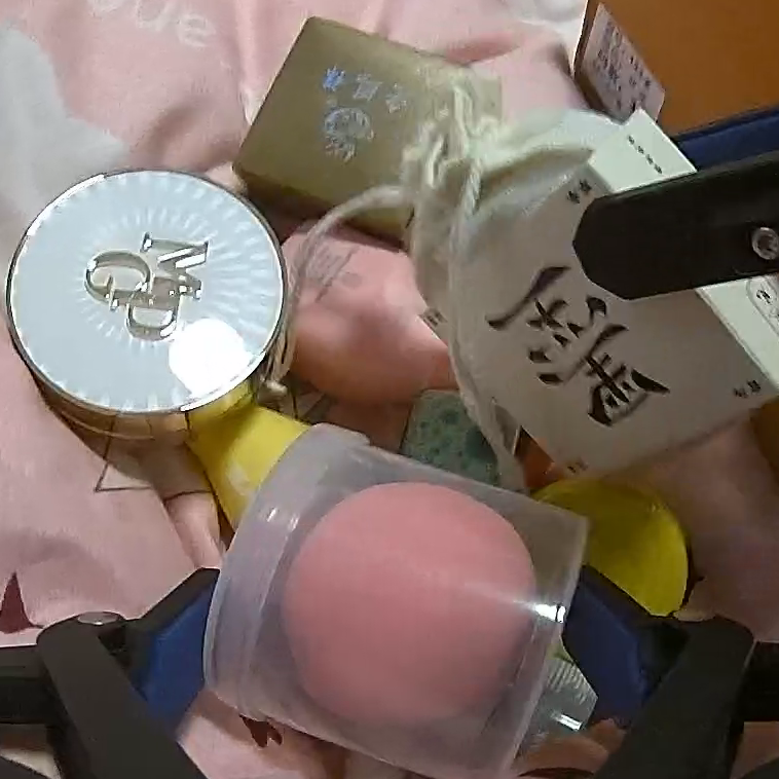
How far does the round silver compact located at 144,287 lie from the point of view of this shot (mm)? Estimated at 188 mm.
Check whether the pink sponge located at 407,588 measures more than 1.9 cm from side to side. Yep.
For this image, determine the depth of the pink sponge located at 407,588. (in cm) Roughly 12.7 cm.
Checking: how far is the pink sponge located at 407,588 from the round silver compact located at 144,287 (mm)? My estimate is 109 mm.
